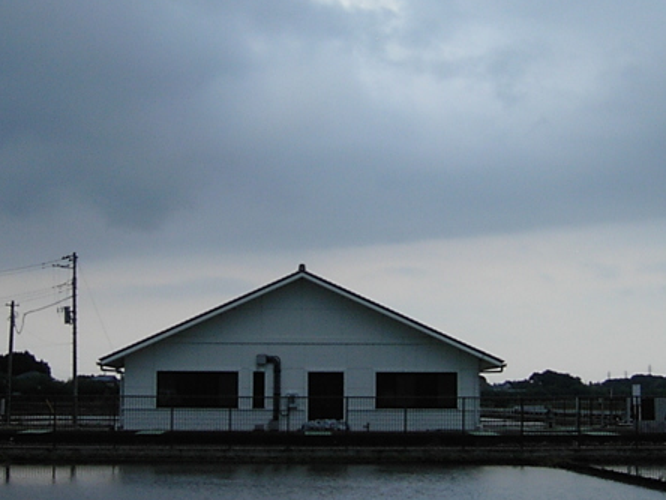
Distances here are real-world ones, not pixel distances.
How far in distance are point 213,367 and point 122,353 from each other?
254cm

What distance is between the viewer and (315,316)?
34150 mm

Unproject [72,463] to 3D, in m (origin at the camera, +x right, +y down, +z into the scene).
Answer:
(-5.40, 4.43, 25.27)

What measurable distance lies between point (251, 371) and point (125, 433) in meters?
3.90

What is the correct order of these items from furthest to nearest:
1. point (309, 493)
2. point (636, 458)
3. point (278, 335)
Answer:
1. point (278, 335)
2. point (636, 458)
3. point (309, 493)

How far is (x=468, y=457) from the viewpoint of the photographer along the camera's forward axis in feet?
88.5

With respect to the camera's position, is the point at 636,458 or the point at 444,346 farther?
the point at 444,346

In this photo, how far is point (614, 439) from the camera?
33.3 m

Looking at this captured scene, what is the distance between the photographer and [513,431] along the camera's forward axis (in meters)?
37.3

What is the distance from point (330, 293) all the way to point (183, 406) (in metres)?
5.11

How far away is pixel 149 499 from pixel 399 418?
16483mm

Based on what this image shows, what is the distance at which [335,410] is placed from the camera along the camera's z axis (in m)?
33.8

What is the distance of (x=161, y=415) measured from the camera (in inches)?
1317

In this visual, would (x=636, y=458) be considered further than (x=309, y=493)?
Yes

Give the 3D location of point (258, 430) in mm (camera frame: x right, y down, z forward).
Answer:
(-1997, 4827, 32729)

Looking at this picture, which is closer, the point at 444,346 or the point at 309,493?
the point at 309,493

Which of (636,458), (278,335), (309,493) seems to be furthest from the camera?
(278,335)

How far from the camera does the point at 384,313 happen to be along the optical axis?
33.8 m

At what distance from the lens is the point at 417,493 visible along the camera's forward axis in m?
19.2

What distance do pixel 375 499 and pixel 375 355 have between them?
15996 millimetres

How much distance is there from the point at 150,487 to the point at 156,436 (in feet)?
36.7

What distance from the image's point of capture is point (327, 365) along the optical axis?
33.9 m

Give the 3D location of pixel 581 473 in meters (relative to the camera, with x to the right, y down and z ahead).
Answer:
(4.91, 4.44, 24.53)
